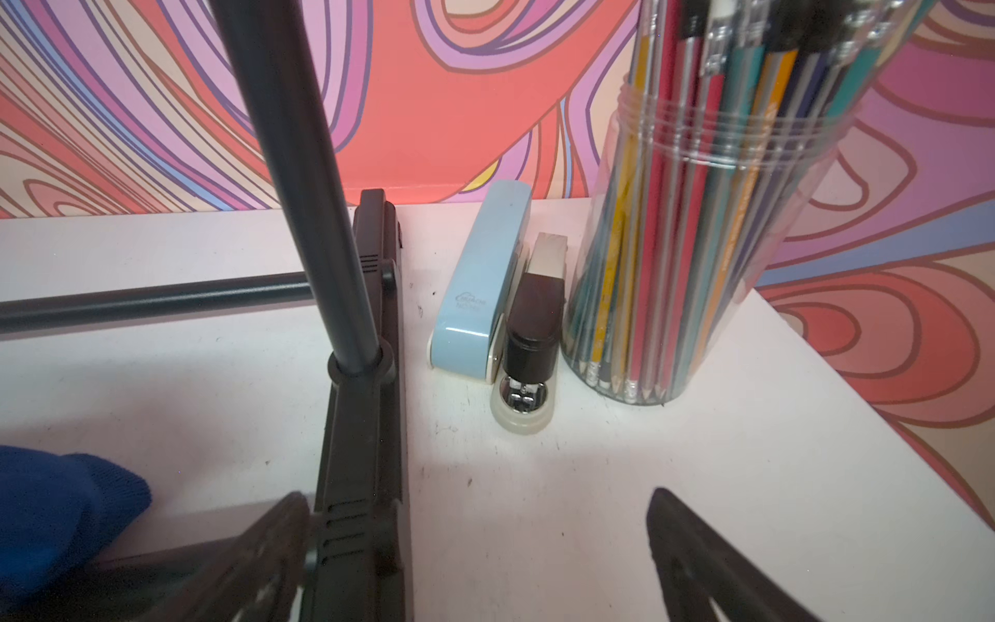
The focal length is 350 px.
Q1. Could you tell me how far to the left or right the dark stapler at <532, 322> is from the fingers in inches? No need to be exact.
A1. It's 1 inch to the right.

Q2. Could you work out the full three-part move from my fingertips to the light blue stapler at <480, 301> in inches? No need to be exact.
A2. Go 0 inches to the left, 0 inches up and 5 inches forward.

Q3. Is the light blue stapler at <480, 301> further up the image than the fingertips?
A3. Yes.

